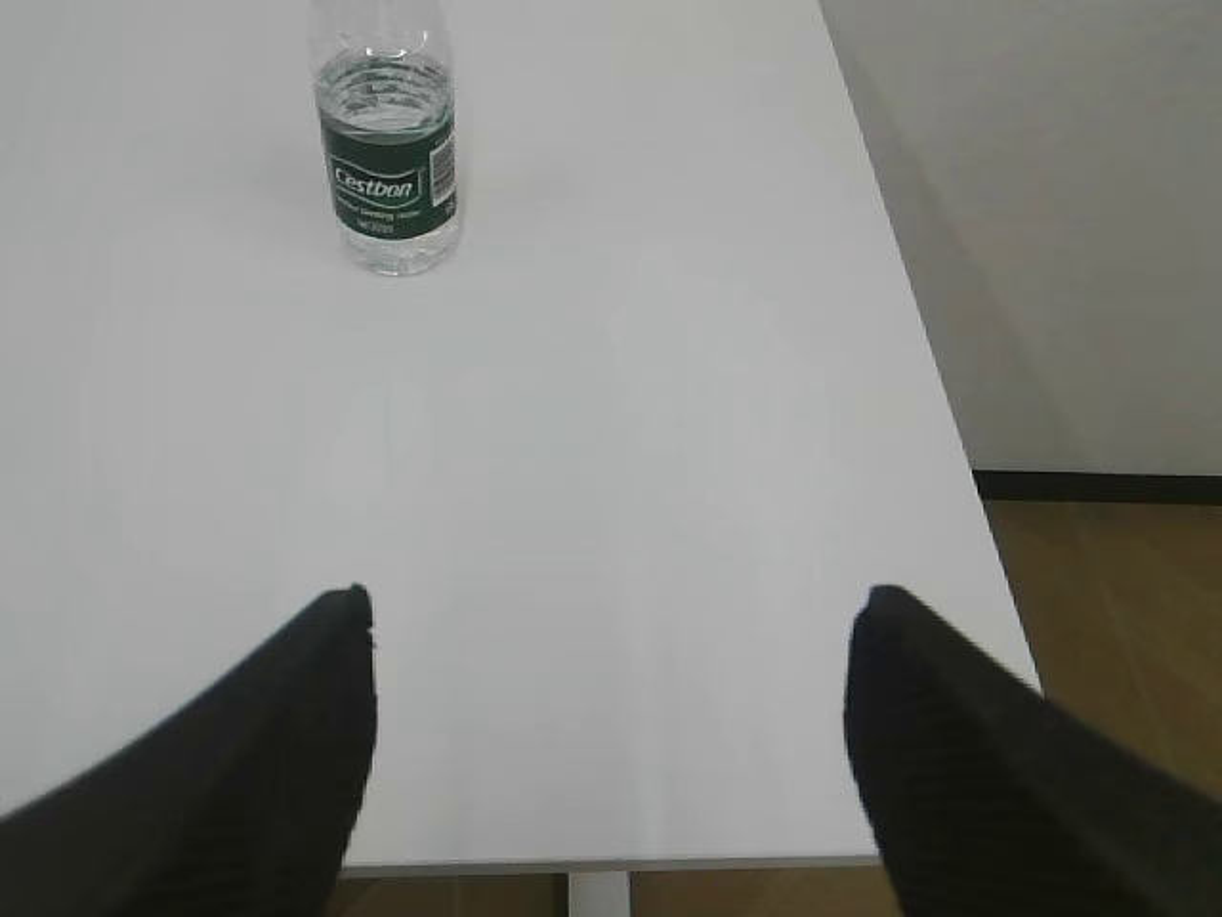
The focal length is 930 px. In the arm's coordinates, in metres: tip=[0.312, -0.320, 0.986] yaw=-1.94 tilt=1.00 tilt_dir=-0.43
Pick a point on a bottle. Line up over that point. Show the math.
Bottle: at (379, 52)
Going straight down, the gripper lands at: (531, 868)
Gap right in the image ≈ -0.071 m
Gap up in the image ≈ 0.277 m
Image right, in the arm's axes = (cos(yaw), sin(yaw)) = (cos(-1.94), sin(-1.94)) = (-0.361, -0.933)
Image up, in the arm's axes = (-sin(yaw), cos(yaw)) = (0.933, -0.361)
Move = gap right * image right + gap up * image up = -0.071 * (-0.361, -0.933) + 0.277 * (0.933, -0.361) = (0.284, -0.034) m
Target = tip + move = (0.312, -0.320) + (0.284, -0.034) = (0.596, -0.354) m
Distance to move = sqrt(0.284^2 + (-0.034)^2) = 0.286 m
Already lined up (within 0.02 m)? 0.286 >= 0.02, so no
